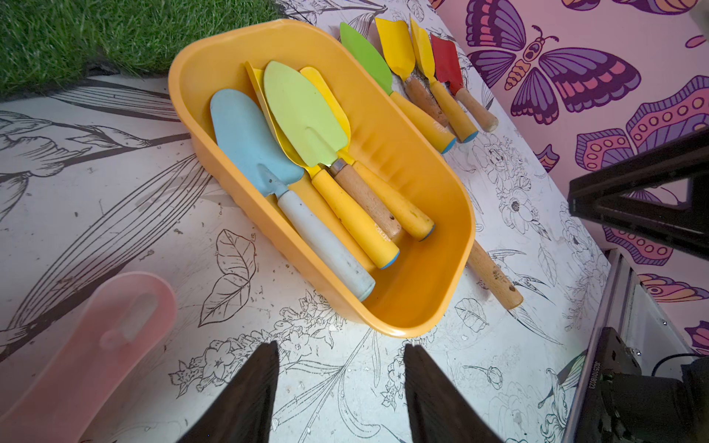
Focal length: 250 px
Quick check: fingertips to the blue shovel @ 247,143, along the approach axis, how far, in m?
0.139 metres

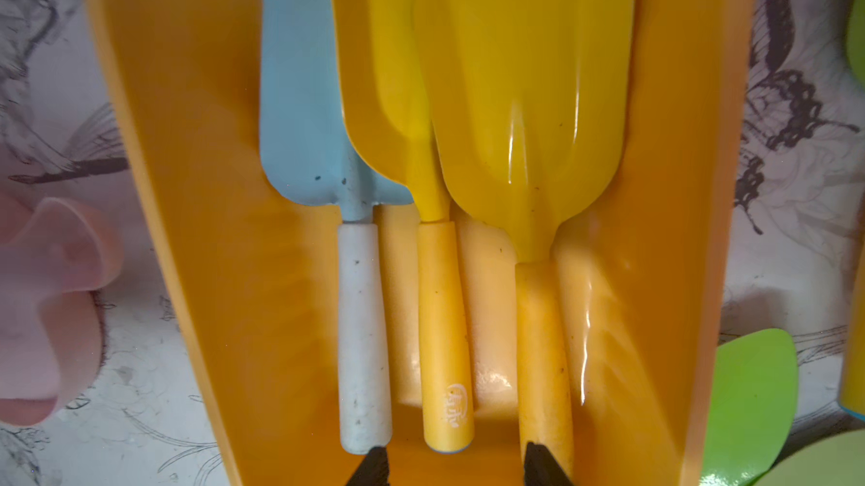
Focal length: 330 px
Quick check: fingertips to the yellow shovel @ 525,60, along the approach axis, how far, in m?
0.060 metres

